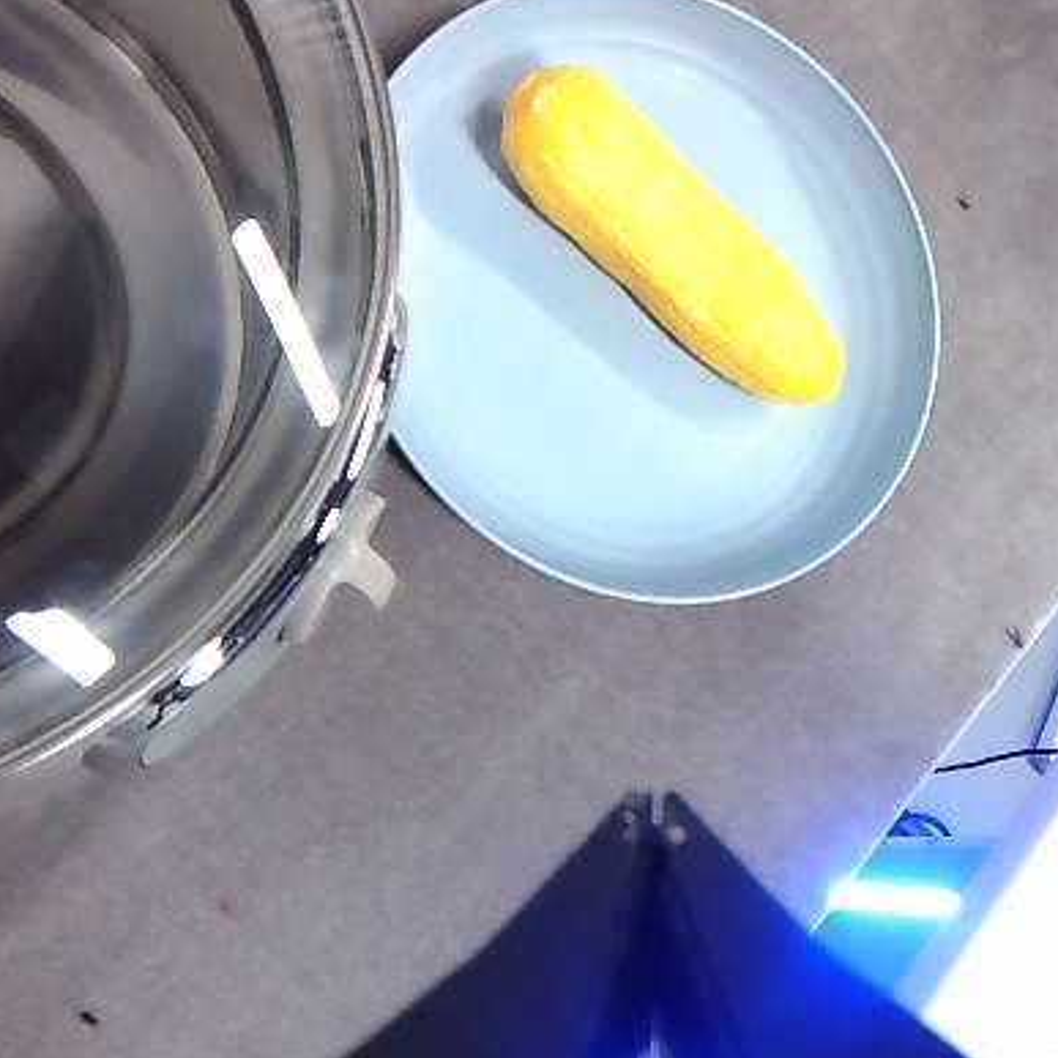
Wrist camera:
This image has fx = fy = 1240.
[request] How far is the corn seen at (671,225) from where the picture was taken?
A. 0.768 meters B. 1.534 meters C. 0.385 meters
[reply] C
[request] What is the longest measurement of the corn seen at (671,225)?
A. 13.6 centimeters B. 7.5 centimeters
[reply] A
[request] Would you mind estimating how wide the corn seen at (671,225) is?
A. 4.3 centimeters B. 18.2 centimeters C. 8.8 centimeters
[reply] A
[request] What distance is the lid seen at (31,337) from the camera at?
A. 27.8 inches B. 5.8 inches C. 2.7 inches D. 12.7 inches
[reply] D
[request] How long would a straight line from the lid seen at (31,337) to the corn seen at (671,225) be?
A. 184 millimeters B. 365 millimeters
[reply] A
